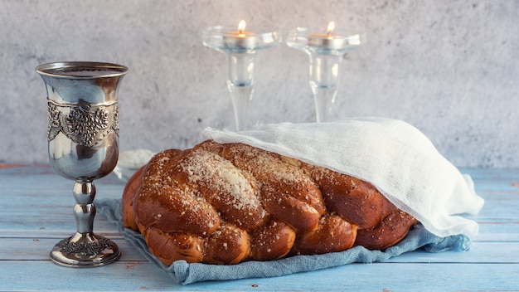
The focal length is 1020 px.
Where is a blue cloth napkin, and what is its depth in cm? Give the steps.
Position in the image: (281, 265)
Edge pixels: (99, 212), (467, 249)
Size in the image = √((467 - 99)² + (249 - 212)²) = 370 px
Real size ≈ 31.0 cm
Depth = focal length · real size / size in the image = 1020 · 31.0 / 370 = 85.5 cm
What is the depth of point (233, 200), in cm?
84.3
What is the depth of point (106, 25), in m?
1.148
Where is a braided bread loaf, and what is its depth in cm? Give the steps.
Position in the image: (252, 207)
Edge pixels: (123, 197), (414, 220)
Size in the image = √((414 - 123)² + (220 - 197)²) = 292 px
Real size ≈ 24.4 cm
Depth = focal length · real size / size in the image = 1020 · 24.4 / 292 = 85.2 cm
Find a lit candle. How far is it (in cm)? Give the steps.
Position in the image: (327, 39)
Edge pixels: (308, 40), (345, 39)
Size in the image = √((345 - 308)² + (40 - 39)²) = 37 px
Real size ≈ 3.8 cm
Depth = focal length · real size / size in the image = 1020 · 3.8 / 37 = 104.8 cm
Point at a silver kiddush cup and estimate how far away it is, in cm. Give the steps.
Position in the image: (82, 148)
Edge pixels: (80, 63), (85, 265)
Size in the image = √((85 - 80)² + (265 - 63)²) = 202 px
Real size ≈ 16.7 cm
Depth = focal length · real size / size in the image = 1020 · 16.7 / 202 = 84.3 cm
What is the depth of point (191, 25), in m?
1.157
